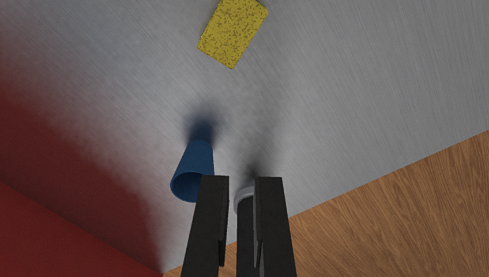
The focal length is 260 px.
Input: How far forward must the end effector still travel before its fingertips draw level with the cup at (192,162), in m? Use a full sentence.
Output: In the gripper's forward direction, the gap from the tips to the cup at (192,162) measures 0.239 metres.
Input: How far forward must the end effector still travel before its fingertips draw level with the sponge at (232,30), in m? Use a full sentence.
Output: In the gripper's forward direction, the gap from the tips to the sponge at (232,30) measures 0.278 metres.
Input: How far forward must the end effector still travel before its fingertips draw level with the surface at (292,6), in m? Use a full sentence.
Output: In the gripper's forward direction, the gap from the tips to the surface at (292,6) measures 0.315 metres.
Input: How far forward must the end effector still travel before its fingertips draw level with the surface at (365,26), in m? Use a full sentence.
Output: In the gripper's forward direction, the gap from the tips to the surface at (365,26) measures 0.320 metres.
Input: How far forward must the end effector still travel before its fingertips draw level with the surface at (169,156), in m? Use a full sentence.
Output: In the gripper's forward direction, the gap from the tips to the surface at (169,156) measures 0.309 metres.
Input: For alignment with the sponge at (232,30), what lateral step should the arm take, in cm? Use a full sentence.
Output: The sideways correction needed to align the end effector with the sponge at (232,30) is 1.8 centimetres to the left.
